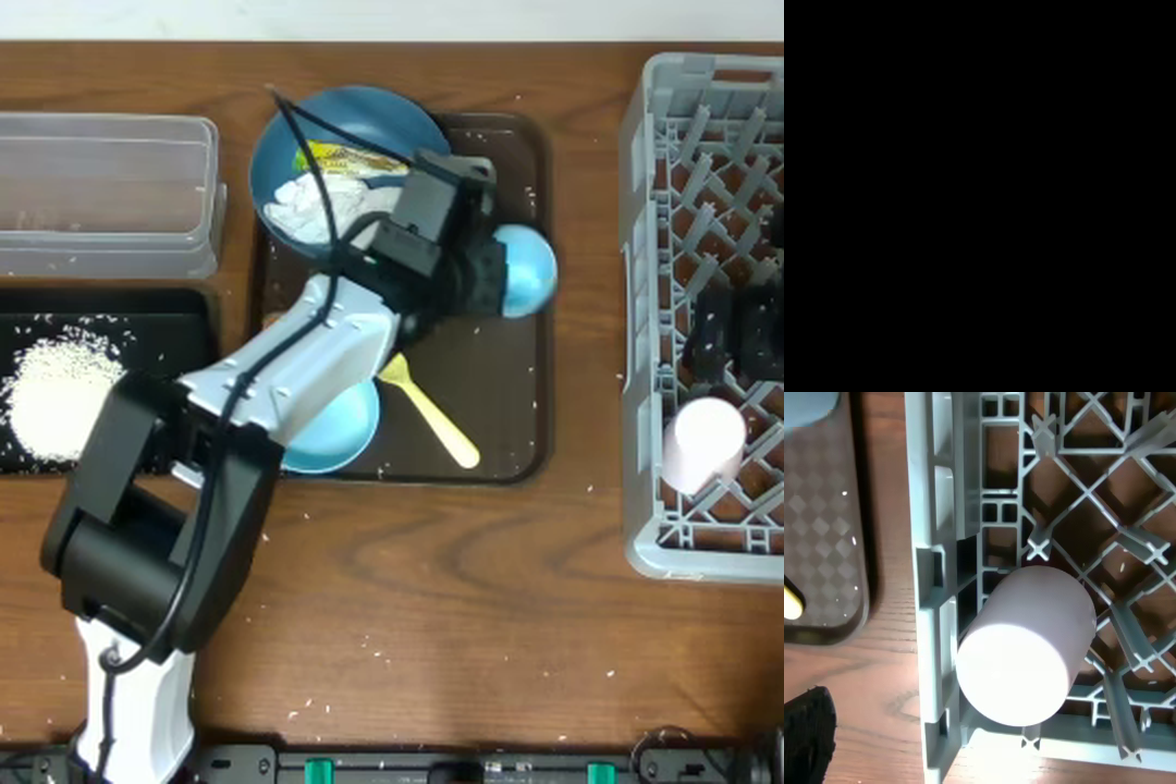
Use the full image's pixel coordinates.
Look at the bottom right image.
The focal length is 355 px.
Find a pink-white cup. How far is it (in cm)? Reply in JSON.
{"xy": [1024, 648], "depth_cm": 16.5}
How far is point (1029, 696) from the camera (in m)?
0.170
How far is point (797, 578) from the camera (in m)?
0.292
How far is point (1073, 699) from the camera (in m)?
0.266
